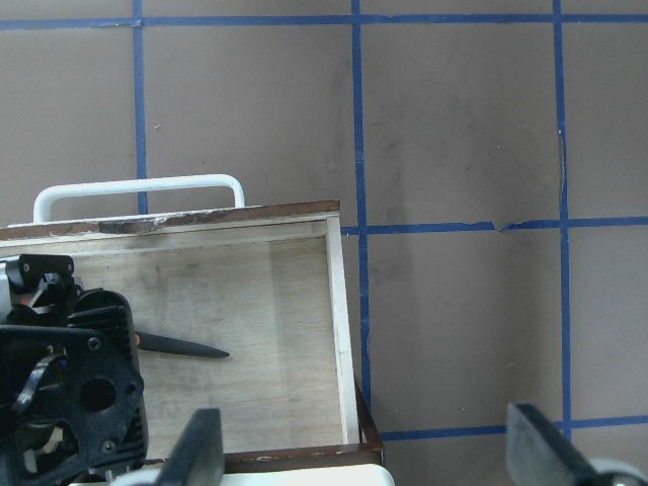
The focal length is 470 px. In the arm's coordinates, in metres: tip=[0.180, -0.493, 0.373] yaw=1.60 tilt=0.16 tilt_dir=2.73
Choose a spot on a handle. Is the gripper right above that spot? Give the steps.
Handle: at (55, 192)
Spot straight below the gripper: (323, 322)
Gap right in the image ≈ -0.213 m
Gap up in the image ≈ 0.113 m
Image right, in the arm's axes = (cos(yaw), sin(yaw)) = (cos(1.60), sin(1.60)) = (-0.029, 1.000)
Image up, in the arm's axes = (-sin(yaw), cos(yaw)) = (-1.000, -0.029)
Move = gap right × image right + gap up × image up = -0.213 × (-0.029, 1.000) + 0.113 × (-1.000, -0.029) = (-0.107, -0.216) m
Target = tip + move = (0.180, -0.493) + (-0.107, -0.216) = (0.073, -0.709) m
Distance to move = √((-0.107)² + (-0.216)²) = 0.241 m
Lined up (within 0.02 m)? 0.241 ≥ 0.02, so no
